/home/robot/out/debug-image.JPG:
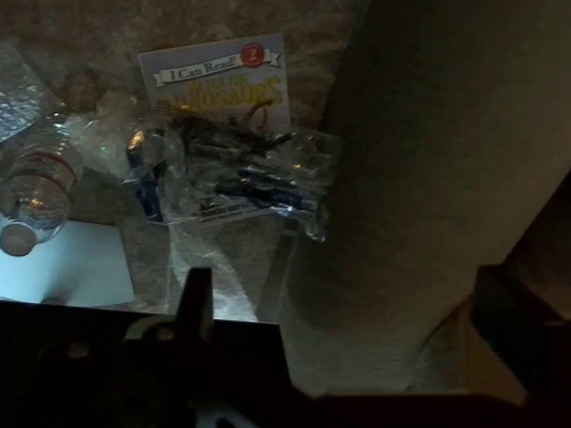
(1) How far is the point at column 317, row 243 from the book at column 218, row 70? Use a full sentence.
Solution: The actual distance between the point at column 317, row 243 and the book at column 218, row 70 is close to 22.9 cm.
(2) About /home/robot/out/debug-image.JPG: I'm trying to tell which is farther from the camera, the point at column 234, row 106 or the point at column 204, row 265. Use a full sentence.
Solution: Of the pair the point at column 234, row 106 and the point at column 204, row 265, the one farther out is the point at column 204, row 265.
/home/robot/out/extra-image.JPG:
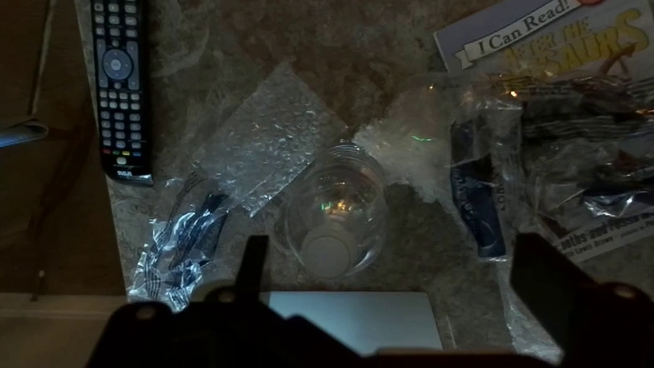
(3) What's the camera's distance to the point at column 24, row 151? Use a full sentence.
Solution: Measured from the camera, the point at column 24, row 151 is 107.1 cm away.
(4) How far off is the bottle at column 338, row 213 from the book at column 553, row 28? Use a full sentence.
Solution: Taking depth into account, the book at column 553, row 28 and the bottle at column 338, row 213 are 24.9 cm apart.
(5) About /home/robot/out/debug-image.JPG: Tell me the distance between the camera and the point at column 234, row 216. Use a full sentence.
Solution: The range from the camera to the point at column 234, row 216 is 64.9 cm.
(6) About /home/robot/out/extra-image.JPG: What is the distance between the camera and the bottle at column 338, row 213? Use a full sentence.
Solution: In camera coordinates, the bottle at column 338, row 213 has a depth of 26.0 cm.
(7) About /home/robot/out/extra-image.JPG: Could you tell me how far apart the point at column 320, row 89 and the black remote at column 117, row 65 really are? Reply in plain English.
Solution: Straight-line distance, the point at column 320, row 89 to the black remote at column 117, row 65: 17.9 cm.
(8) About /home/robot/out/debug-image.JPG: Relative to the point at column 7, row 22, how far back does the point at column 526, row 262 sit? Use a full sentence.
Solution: The depth of the point at column 526, row 262 minus the depth of the point at column 7, row 22 comes out to 16.2 cm.
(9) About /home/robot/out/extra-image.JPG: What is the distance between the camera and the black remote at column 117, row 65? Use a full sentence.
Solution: The photo places the black remote at column 117, row 65 at a depth of 39.1 cm.
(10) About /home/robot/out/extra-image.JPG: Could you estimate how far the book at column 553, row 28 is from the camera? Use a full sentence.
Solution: The camera sees the book at column 553, row 28 at a depth of 37.0 cm.
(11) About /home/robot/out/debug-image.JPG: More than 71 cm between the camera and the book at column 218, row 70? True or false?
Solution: false
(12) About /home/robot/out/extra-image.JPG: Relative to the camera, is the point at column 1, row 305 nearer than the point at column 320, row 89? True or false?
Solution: false
